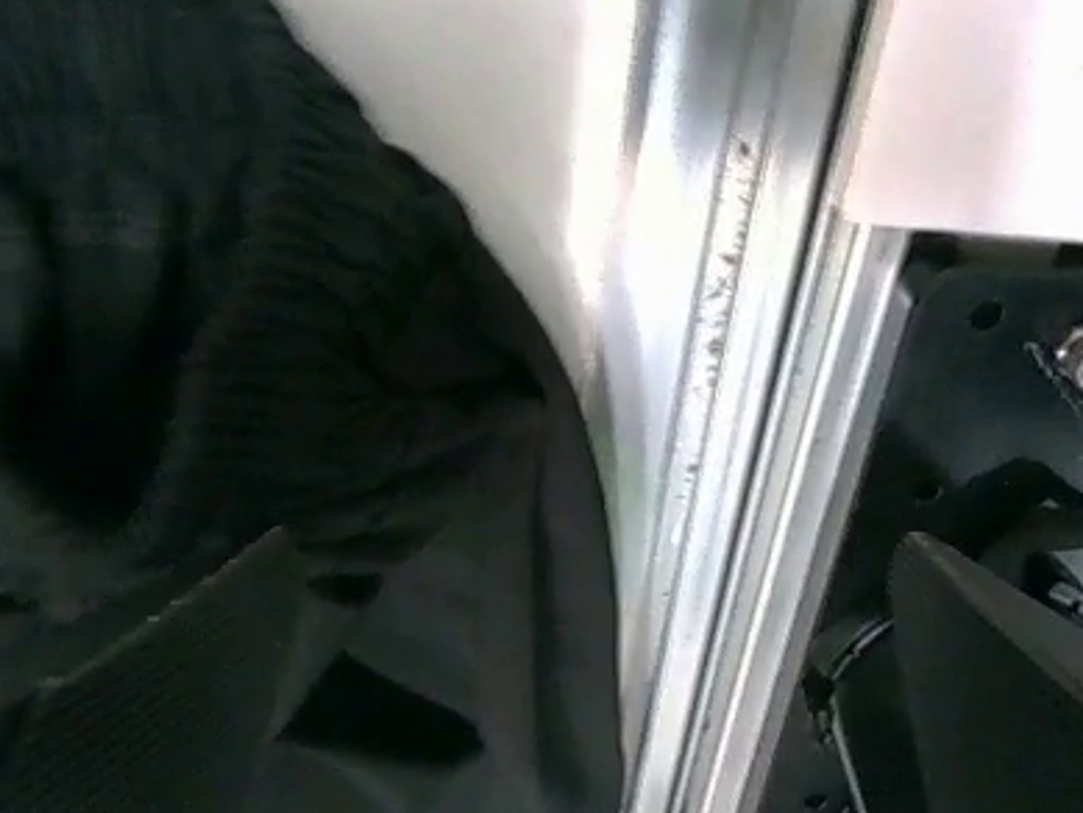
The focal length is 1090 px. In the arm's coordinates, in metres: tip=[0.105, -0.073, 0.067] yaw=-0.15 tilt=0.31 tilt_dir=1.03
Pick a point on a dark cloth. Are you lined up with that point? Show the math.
Dark cloth: at (109, 307)
Going straight down, the gripper lands at: (563, 334)
Offset right in the image: about -0.077 m
Offset up in the image: about 0.012 m
Image right, in the arm's axes = (cos(yaw), sin(yaw)) = (cos(-0.15), sin(-0.15)) = (0.989, -0.149)
Image up, in the arm's axes = (-sin(yaw), cos(yaw)) = (0.149, 0.989)
Move = offset right * image right + offset up * image up = -0.077 * (0.989, -0.149) + 0.012 * (0.149, 0.989) = (-0.074, 0.023) m
Goal = tip + move = (0.105, -0.073) + (-0.074, 0.023) = (0.031, -0.050) m
Distance to move = sqrt((-0.074)^2 + 0.023^2) = 0.077 m
Lined up (within 0.02 m)? 0.077 >= 0.02, so no
